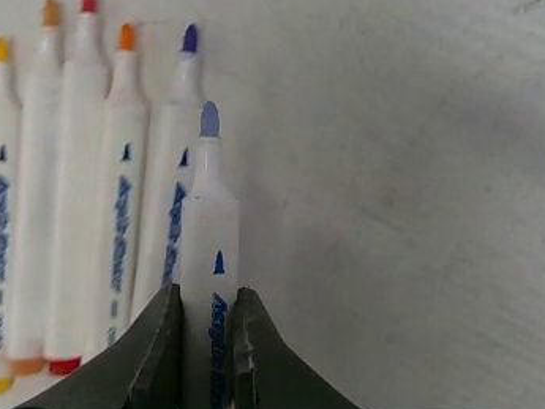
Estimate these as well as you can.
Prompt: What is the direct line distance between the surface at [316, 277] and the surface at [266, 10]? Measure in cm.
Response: 6.9 cm.

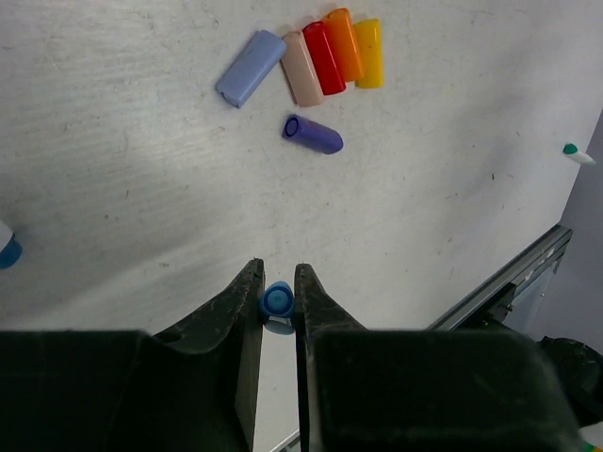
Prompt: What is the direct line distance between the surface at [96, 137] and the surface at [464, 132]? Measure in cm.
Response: 25.5 cm.

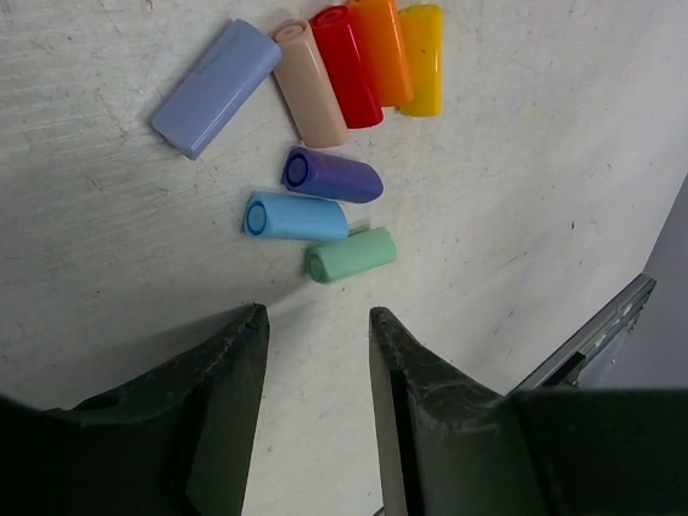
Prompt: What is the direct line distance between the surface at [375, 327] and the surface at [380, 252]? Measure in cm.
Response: 4.9 cm.

